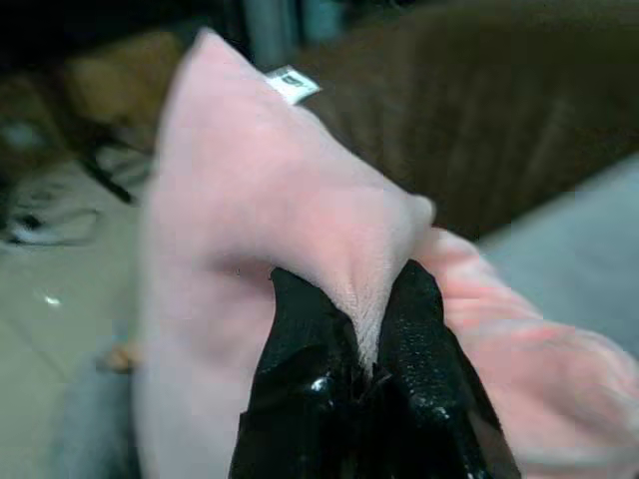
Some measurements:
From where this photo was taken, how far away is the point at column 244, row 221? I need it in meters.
0.110
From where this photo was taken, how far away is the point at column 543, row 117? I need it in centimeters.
49.7
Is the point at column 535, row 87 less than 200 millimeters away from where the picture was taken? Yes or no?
no
